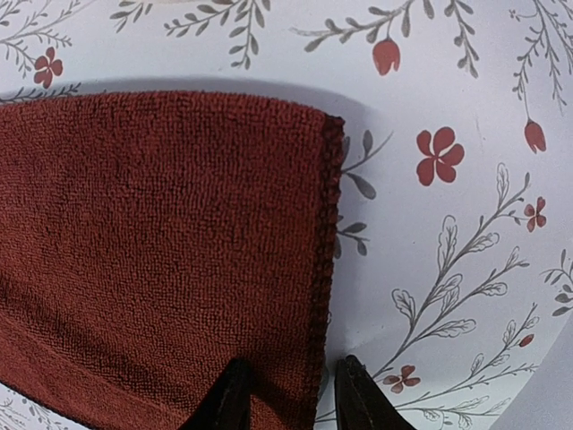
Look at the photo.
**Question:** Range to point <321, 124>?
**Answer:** roughly 7.1cm

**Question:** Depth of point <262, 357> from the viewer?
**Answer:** roughly 8.7cm

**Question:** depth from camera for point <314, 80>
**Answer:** roughly 7.4cm

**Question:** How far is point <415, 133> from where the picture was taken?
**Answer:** roughly 7.6cm

